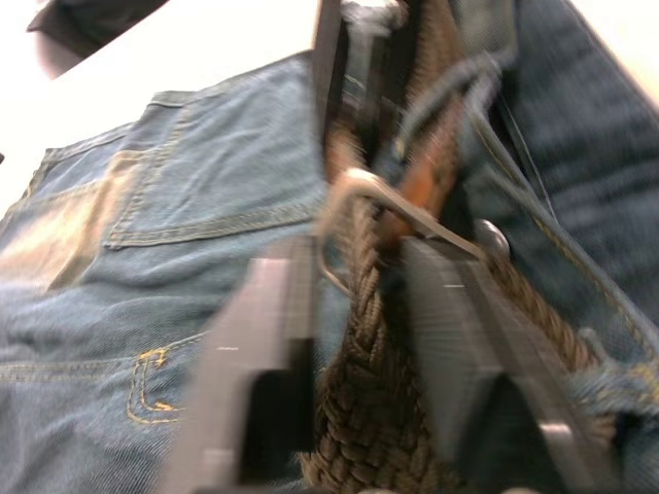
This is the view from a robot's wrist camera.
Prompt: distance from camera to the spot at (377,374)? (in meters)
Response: About 0.084 meters.

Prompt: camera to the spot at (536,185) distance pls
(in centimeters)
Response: About 14.7 centimeters.

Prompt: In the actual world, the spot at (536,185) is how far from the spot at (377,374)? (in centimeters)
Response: About 10.5 centimeters.

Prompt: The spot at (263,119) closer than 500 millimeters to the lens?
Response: Yes.

